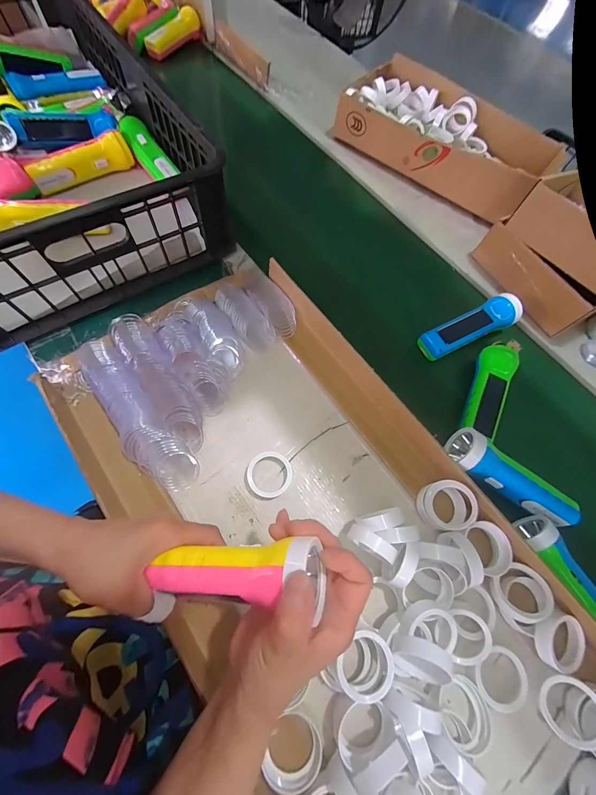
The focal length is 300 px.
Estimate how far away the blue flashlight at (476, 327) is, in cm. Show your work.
Edges: (421, 351), (520, 302)
Actual span ≈ 17.5 cm
Apparent span = √((520 − 421)² + (351 − 302)²) = 110 px
Distance = focal length × actual span / apparent span = 300 × 17.5 / 110 = 47.7 cm
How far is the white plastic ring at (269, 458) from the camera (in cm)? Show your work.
Edges: (268, 451), (268, 500)
Actual span ≈ 6.0 cm
Apparent span = 500 − 451 = 49 px
Distance = focal length × actual span / apparent span = 300 × 6.0 / 49 = 36.7 cm
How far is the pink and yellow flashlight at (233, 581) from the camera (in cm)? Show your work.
Edges: (145, 576), (326, 581)
Actual span ≈ 13.1 cm
Apparent span = √((326 − 145)² + (581 − 576)²) = 181 px
Distance = focal length × actual span / apparent span = 300 × 13.1 / 181 = 21.7 cm
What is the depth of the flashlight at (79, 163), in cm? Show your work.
Edges: (34, 183), (129, 147)
Actual span ≈ 16.4 cm
Apparent span = √((129 − 34)² + (183 − 147)²) = 102 px
Distance = focal length × actual span / apparent span = 300 × 16.4 / 102 = 48.2 cm
